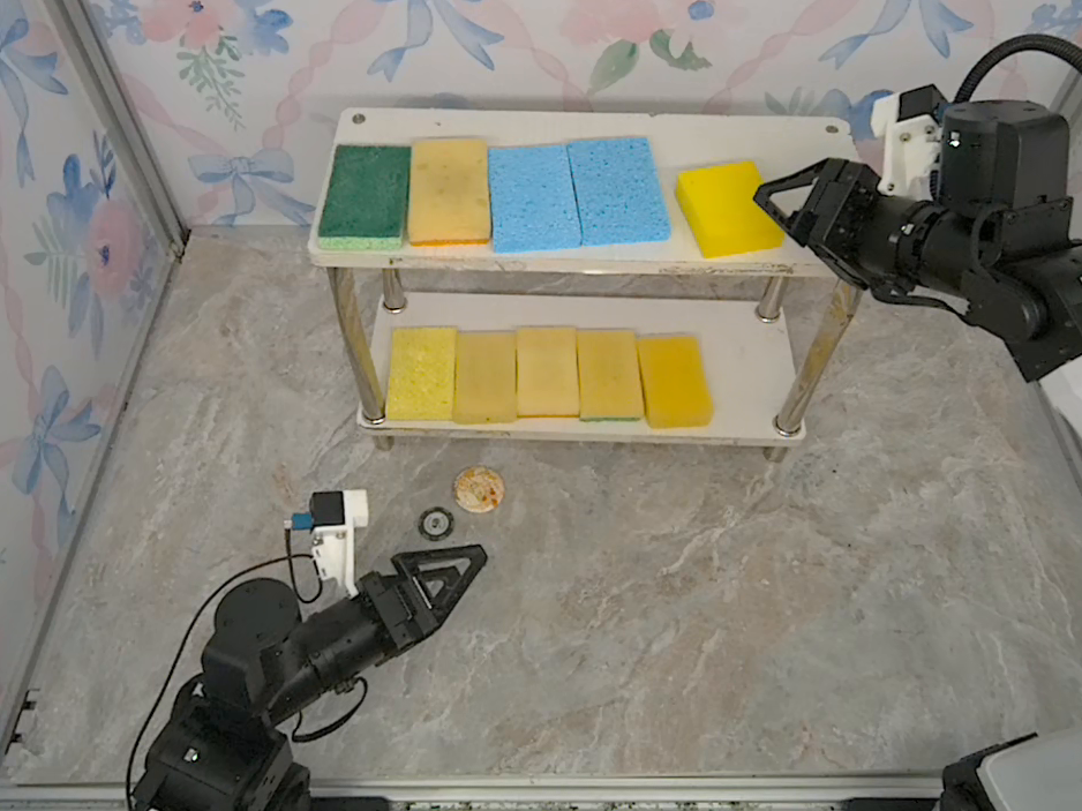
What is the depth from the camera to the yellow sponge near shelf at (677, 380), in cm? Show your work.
True size ≈ 11.4 cm
Opposite edges: (677, 332), (677, 429)
Size in pixels = 429 - 332 = 97 px
Focal length ≈ 860 px
Depth = focal length × true size / size in pixels = 860 × 11.4 / 97 = 101.1 cm
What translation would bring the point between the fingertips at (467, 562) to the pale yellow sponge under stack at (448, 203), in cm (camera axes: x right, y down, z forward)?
-1.6, -31.2, -0.8
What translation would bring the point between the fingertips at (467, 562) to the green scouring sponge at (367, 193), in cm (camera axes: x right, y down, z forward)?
-8.7, -32.2, -0.3
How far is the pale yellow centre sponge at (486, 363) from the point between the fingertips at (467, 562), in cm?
28.8
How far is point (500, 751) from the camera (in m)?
0.809
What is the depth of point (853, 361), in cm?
109.7
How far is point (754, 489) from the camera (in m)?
0.979
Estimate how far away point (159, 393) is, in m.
1.062
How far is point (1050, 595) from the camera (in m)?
0.905
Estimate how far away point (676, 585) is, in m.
0.909
